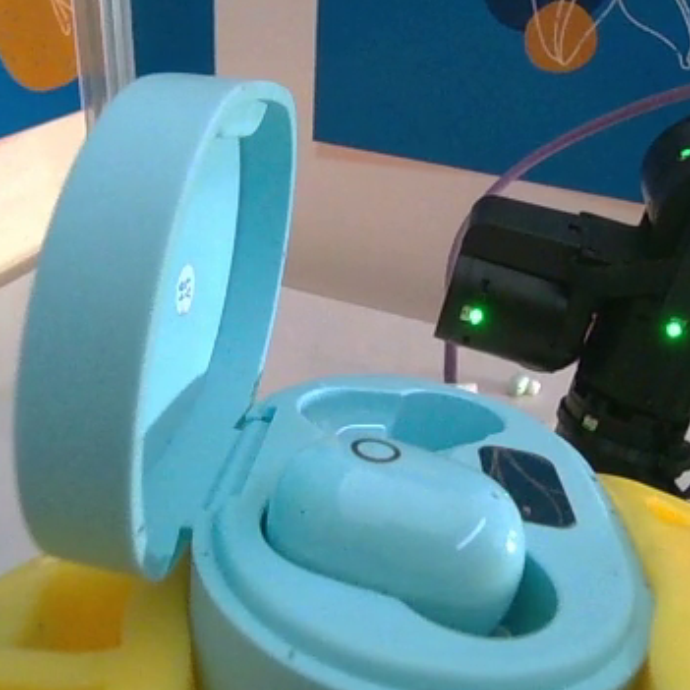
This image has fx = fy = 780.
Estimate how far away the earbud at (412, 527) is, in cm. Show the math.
Physical span ≈ 2.4 cm
Opposite edges: (281, 473), (521, 572)
Span in pixels = √((521 - 281)² + (572 - 473)²) = 260 px
Distance from the camera = focal length × physical span / span in pixels = 780 × 2.4 / 260 = 7.2 cm
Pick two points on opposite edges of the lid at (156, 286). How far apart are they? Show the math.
Physical span ≈ 4.5 cm
Opposite edges: (99, 564), (199, 77)
Span in pixels = √((199 - 99)² + (564 - 77)²) = 497 px
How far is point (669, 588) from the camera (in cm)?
7.3
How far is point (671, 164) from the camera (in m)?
0.318
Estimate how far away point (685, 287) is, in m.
0.302
